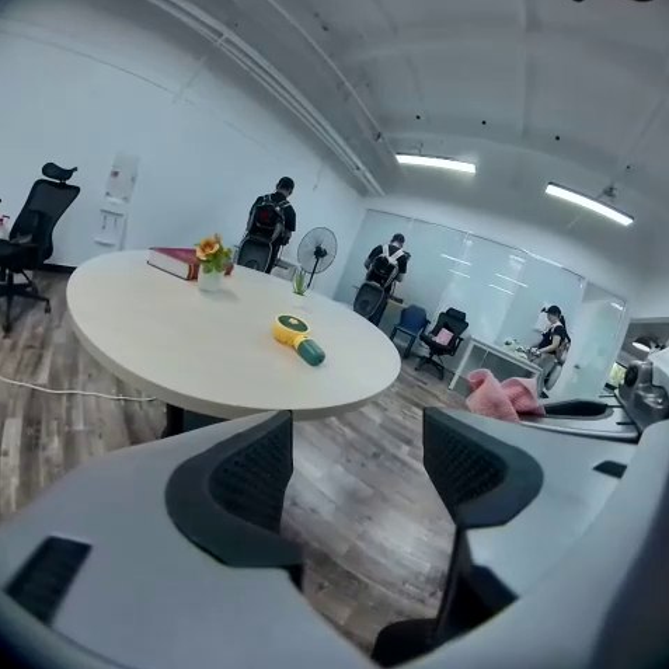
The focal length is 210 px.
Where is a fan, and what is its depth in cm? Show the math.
Pixel: (319, 244)
Opposite edges: (302, 241), (327, 266)
Span in pixels = sqrt((327 - 302)^2 + (266 - 241)^2) = 35 px
Physical span ≈ 63.5 cm
Depth = focal length * physical span / span in pixels = 210 * 63.5 / 35 = 381.0 cm
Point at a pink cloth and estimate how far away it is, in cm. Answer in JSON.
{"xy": [515, 397], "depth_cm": 14.3}
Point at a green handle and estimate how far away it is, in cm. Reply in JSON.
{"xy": [309, 349], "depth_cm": 40.4}
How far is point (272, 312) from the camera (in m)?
0.602
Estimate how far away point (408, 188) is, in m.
4.300
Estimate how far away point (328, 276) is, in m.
4.707
